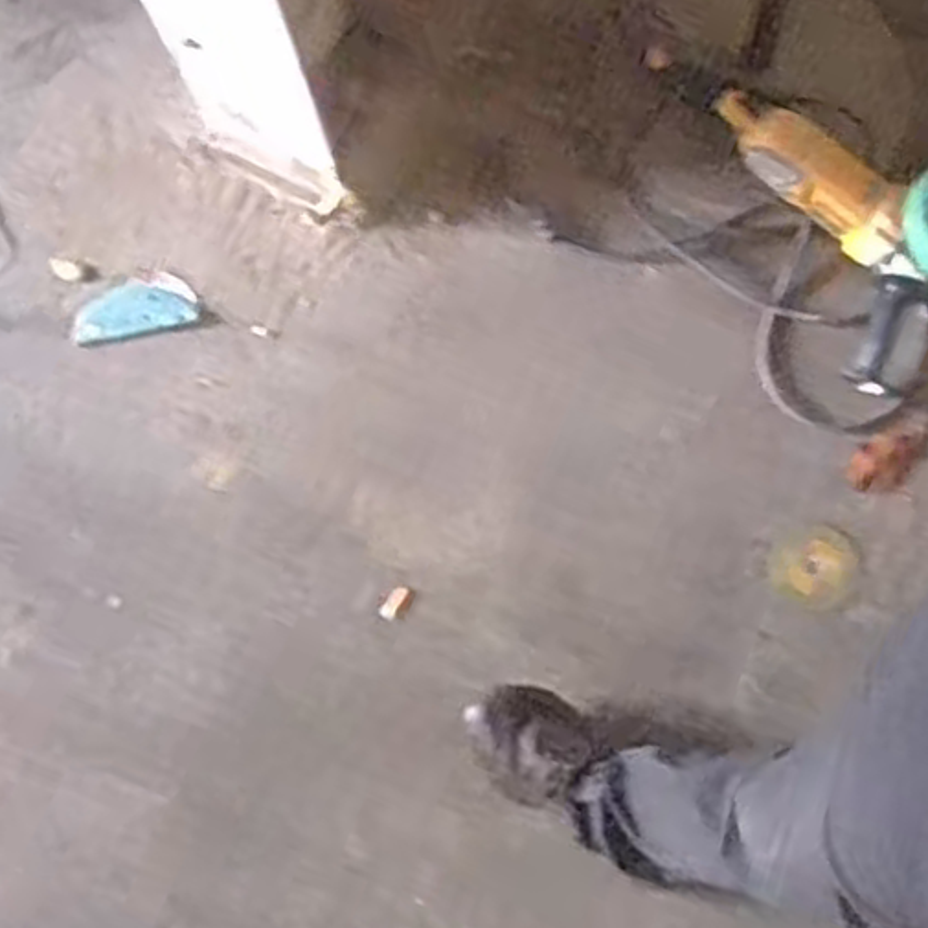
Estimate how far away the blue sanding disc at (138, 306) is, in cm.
151.3
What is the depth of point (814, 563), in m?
1.404
